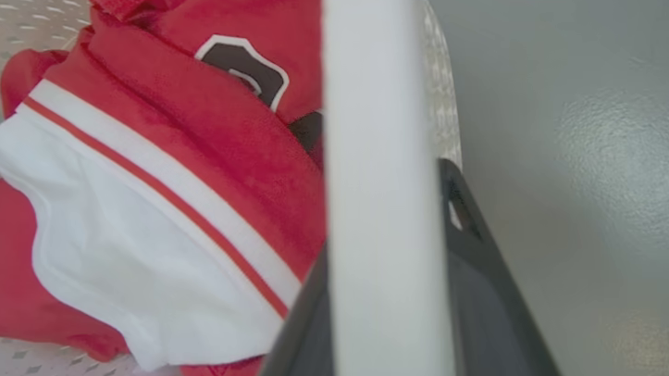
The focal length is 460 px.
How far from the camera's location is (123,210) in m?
0.154

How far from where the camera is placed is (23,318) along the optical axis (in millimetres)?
210

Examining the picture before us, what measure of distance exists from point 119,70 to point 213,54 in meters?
0.032

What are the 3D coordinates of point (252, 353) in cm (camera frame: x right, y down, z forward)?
(-2.5, 5.1, 15.2)

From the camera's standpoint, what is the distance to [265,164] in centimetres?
15.0

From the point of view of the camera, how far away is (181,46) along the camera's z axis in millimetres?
162

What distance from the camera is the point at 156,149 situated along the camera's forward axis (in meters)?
0.148

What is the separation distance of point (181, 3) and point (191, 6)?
1.4 centimetres

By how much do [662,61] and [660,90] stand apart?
0.045ft

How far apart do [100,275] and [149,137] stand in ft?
0.184

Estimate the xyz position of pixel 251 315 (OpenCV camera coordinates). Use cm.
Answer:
(-2.4, 3.8, 14.5)

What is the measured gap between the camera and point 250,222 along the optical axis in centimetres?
14.3

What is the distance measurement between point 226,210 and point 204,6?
2.92 inches

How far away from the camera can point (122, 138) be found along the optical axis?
0.151 metres

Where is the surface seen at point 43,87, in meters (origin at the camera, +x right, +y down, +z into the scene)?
(-0.101, -0.035, 0.166)

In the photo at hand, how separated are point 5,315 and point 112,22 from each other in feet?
0.442

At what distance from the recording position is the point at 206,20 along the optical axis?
16.1 cm

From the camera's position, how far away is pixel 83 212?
0.165m
